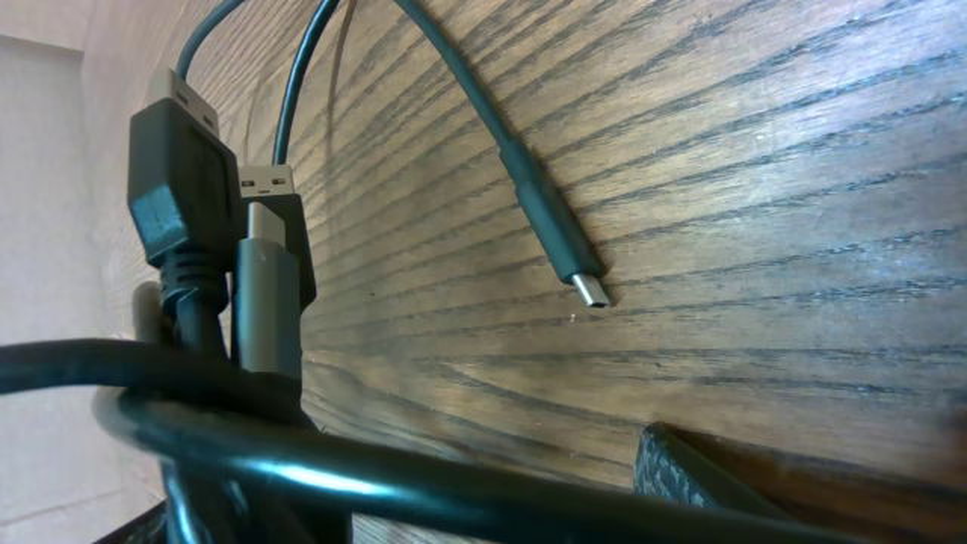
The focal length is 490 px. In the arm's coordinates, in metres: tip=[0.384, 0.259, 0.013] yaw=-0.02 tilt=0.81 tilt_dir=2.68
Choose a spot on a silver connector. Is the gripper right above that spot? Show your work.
Silver connector: pixel (585, 281)
Where the gripper would land: (559, 410)
Gap right in the picture ~ 0.008 m
Gap up in the picture ~ 0.031 m
Picture right, in the arm's axes = (cos(yaw), sin(yaw)) = (cos(-0.02), sin(-0.02)) = (1.000, -0.020)
Picture up, in the arm's axes = (-sin(yaw), cos(yaw)) = (0.020, 1.000)
Move = gap right * picture right + gap up * picture up = 0.008 * (1.000, -0.020) + 0.031 * (0.020, 1.000) = (0.009, 0.031) m
New position = tip + move = (0.384, 0.259) + (0.009, 0.031) = (0.393, 0.290) m
Length of the move = sqrt(0.009**2 + 0.031**2) = 0.032 m
Lined up (within 0.02 m)? 0.032 >= 0.02, so no
